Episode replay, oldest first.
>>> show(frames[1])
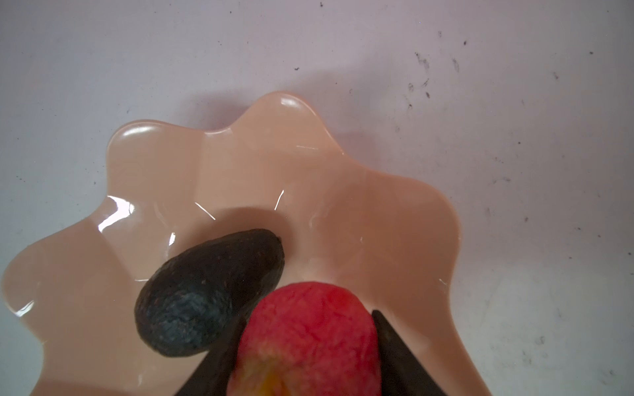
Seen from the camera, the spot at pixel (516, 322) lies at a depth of 15.0 cm.
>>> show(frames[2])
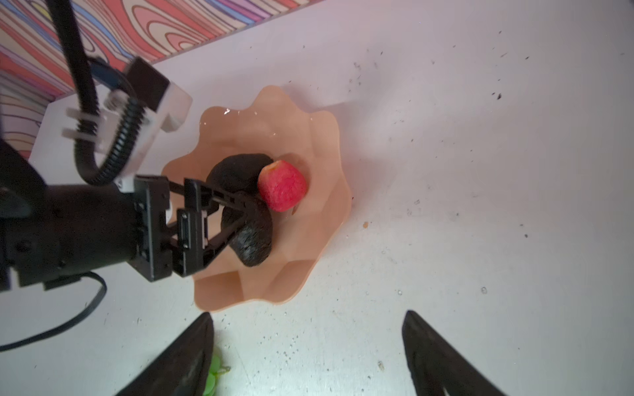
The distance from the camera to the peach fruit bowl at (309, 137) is 28.0 cm.
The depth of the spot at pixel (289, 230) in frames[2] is 28.2 cm.
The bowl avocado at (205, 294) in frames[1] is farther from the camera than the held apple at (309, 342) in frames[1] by 5.3 cm.
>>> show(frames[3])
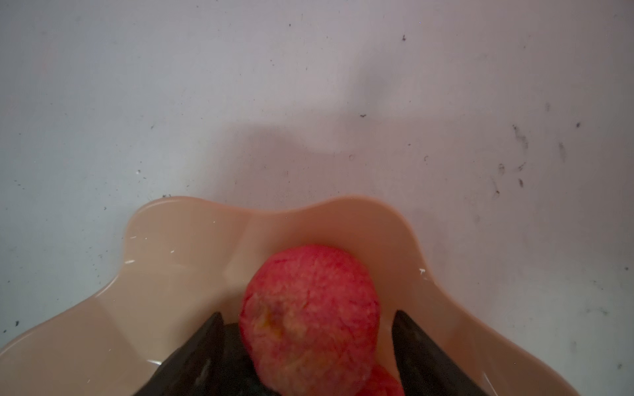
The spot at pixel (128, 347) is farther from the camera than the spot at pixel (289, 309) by 5.2 cm.
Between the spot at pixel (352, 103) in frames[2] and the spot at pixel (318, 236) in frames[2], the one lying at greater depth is the spot at pixel (352, 103) in frames[2].
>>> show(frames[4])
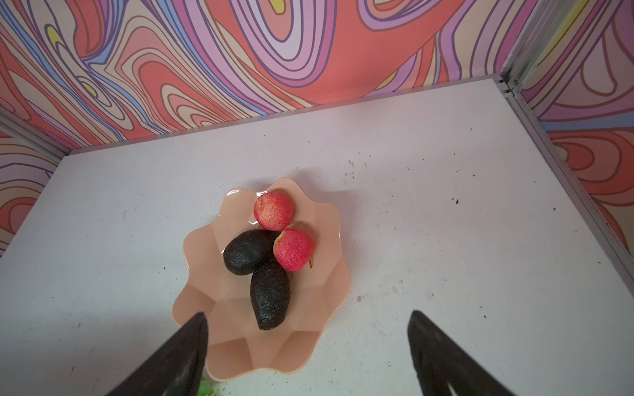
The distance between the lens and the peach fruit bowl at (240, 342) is 29.4 cm.
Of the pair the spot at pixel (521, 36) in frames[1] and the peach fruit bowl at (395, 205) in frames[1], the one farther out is the spot at pixel (521, 36) in frames[1].
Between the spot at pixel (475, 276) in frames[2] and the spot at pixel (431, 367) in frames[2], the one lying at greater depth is the spot at pixel (475, 276) in frames[2].
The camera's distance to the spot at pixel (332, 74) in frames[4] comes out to 48.6 cm.
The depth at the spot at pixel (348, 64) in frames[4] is 47.0 cm.
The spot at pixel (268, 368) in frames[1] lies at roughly 6.5 cm from the camera.
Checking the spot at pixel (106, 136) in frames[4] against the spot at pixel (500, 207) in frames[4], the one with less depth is the spot at pixel (500, 207) in frames[4].
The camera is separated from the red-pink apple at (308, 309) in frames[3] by 7.4 cm.
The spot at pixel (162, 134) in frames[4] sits 62.1 cm from the camera.
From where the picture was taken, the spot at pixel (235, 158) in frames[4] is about 49.8 cm away.
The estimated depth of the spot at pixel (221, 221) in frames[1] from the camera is 16.6 cm.
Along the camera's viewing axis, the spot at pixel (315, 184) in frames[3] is 16.0 cm out.
